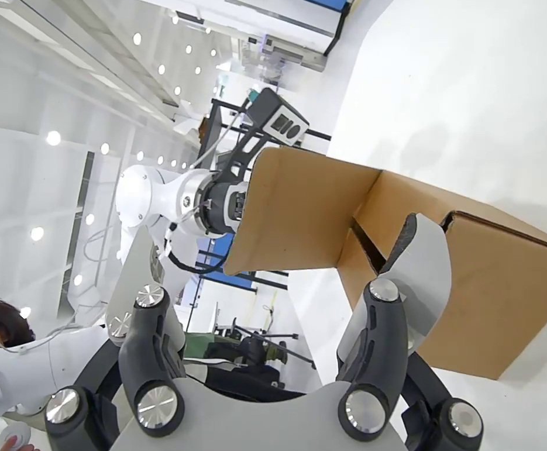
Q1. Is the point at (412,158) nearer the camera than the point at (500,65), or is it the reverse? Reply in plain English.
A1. Of the point at (500,65) and the point at (412,158), the one nearer the lens is the point at (500,65).

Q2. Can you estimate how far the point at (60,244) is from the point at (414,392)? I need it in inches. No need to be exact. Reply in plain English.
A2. The 3D distance between the point at (414,392) and the point at (60,244) comes to 202 inches.

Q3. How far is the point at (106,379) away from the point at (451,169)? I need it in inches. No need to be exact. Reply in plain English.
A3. Going straight from the point at (106,379) to the point at (451,169) covers 10 inches.

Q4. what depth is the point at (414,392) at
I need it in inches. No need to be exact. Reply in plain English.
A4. The point at (414,392) is at a depth of 3 inches.

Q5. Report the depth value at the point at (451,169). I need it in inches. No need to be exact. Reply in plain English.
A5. The point at (451,169) appears at a camera distance of 9 inches.

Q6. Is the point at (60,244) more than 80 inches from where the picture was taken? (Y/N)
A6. Y

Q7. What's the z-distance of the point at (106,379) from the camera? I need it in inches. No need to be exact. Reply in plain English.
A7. Relative to the camera, the point at (106,379) sits at a depth of 3 inches.

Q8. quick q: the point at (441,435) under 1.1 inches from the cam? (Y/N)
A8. N

